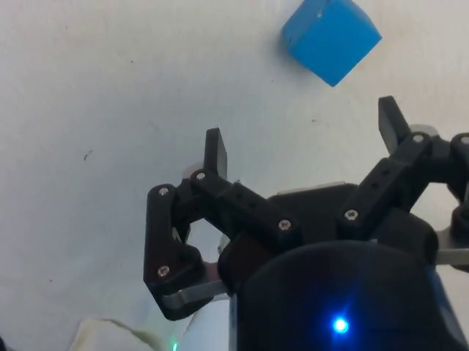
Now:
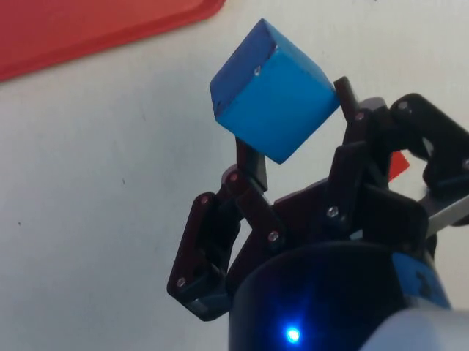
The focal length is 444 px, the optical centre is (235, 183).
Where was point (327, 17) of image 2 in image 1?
out of view
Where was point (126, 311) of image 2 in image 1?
[88, 78]
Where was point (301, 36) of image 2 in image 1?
out of view
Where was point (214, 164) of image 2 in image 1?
out of view
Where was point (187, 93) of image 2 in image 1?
out of view
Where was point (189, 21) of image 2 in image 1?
out of view
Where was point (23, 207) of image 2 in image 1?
out of view
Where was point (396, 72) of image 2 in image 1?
out of view
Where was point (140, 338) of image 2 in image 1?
[109, 121]
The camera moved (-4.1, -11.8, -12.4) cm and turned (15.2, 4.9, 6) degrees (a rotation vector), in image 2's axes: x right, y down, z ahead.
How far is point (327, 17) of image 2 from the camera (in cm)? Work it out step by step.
In image 1: out of view, so can't triangulate
Depth by eye ≈ 40.4 cm
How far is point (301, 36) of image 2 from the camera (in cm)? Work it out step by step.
In image 1: out of view, so can't triangulate
Depth by eye ≈ 40.8 cm
